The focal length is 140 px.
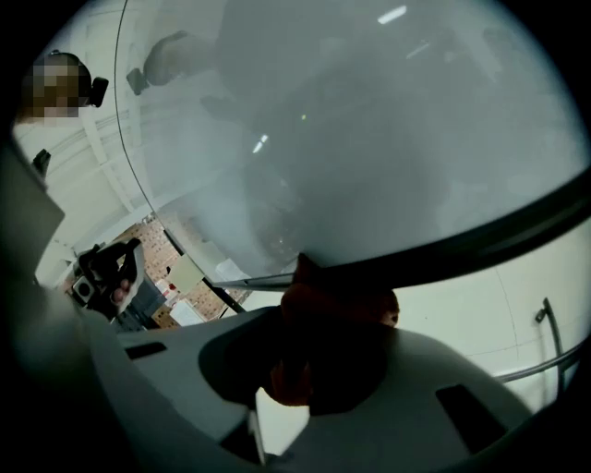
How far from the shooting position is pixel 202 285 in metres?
2.209

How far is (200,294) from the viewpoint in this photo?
7.017 ft

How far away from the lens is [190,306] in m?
1.793

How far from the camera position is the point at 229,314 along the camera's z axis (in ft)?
6.698

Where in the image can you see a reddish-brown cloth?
(337, 303)

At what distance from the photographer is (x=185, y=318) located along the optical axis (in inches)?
61.69

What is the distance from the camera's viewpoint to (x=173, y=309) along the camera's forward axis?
1.533 meters
